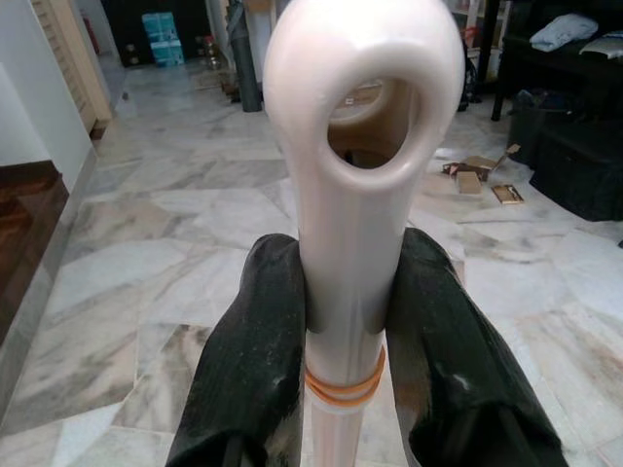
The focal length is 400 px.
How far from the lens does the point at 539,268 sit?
1.20 meters

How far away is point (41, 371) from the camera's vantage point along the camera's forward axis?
100.9cm

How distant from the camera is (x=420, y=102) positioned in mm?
61

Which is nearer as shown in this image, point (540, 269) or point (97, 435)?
point (97, 435)

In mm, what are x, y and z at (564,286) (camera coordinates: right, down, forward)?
(707, 159, 1136)

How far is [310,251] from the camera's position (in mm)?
77

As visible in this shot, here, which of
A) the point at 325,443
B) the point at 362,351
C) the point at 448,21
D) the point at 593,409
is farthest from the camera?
the point at 593,409

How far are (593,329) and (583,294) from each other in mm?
128

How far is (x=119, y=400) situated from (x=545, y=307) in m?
1.11

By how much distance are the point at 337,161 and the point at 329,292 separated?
30 millimetres

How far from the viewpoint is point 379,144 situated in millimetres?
68

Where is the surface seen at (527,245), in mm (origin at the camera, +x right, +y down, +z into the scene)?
(681, 48, 1288)

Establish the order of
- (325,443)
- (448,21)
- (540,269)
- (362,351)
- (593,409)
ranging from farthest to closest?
(540,269), (593,409), (325,443), (362,351), (448,21)

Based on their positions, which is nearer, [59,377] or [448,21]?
[448,21]

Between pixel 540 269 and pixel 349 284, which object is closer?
pixel 349 284

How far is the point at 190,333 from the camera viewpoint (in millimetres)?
1079

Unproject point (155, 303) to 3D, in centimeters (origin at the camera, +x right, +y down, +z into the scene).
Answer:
(-47.9, 21.5, 118.2)

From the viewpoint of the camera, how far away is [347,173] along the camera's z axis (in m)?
0.06

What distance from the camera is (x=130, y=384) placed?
0.96m

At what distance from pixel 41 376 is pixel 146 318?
273 millimetres

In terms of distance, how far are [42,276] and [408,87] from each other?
144.2 cm

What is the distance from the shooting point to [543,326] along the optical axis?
1.03 metres
